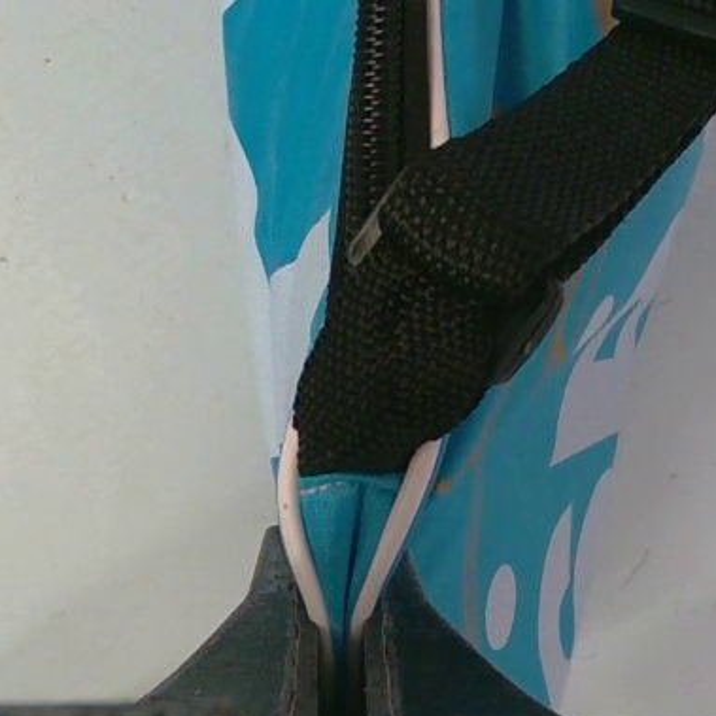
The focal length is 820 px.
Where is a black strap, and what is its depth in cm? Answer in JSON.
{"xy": [503, 206], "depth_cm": 10.1}
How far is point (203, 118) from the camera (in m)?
0.263
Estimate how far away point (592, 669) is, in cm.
33.8
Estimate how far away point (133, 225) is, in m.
0.264
